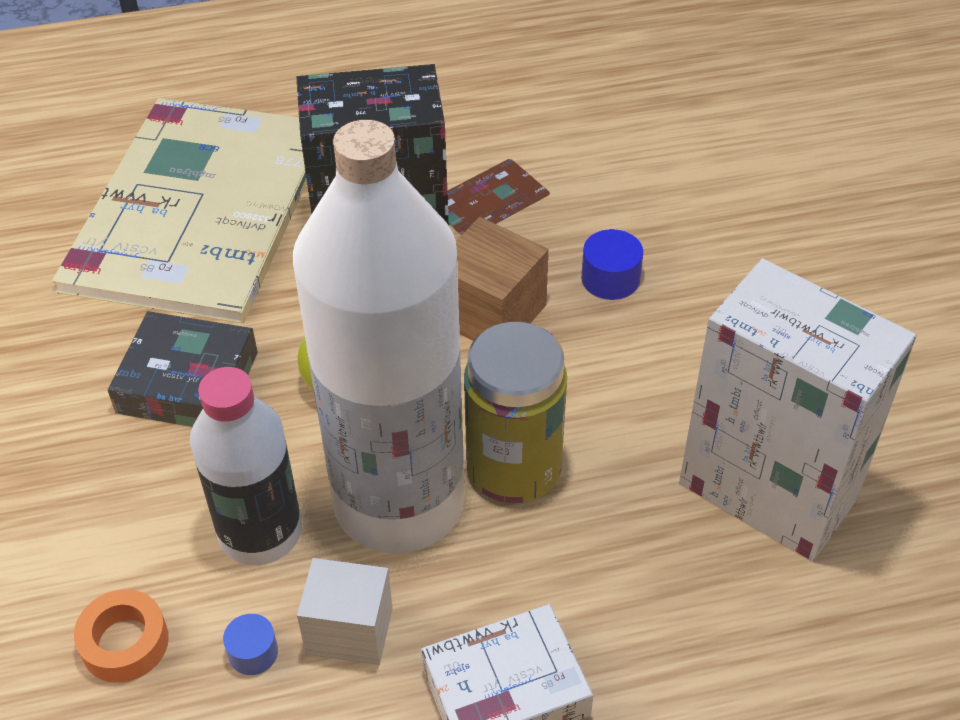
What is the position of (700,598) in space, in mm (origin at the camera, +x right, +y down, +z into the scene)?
(139, 150, 851)

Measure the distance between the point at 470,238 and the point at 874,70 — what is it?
1.464 feet

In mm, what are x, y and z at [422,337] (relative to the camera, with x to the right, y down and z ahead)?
(-31, -12, 724)

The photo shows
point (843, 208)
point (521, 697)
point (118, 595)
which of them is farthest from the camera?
point (843, 208)

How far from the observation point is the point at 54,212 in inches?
42.61

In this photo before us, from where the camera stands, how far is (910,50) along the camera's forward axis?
120.6 centimetres

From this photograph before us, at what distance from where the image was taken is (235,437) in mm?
782

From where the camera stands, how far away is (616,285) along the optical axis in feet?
3.291

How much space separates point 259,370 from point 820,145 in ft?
1.652

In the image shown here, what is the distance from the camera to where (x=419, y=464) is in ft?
2.645

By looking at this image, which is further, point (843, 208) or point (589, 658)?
point (843, 208)

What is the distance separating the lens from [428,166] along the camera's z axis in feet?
3.075

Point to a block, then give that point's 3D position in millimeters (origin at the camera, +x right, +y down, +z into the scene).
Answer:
(498,278), at (13, -57, 949)

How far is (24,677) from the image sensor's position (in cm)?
82.1

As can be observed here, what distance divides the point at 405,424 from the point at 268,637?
0.527ft

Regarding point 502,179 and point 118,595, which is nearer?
point 118,595

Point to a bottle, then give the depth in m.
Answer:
(245,470), 0.792 m

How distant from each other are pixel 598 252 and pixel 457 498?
0.238 metres

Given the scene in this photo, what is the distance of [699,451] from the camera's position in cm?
86.8
